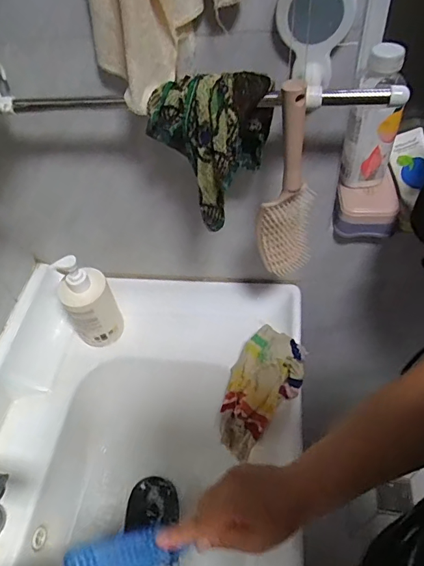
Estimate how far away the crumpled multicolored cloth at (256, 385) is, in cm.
64.7
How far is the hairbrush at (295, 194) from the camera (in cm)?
50.8
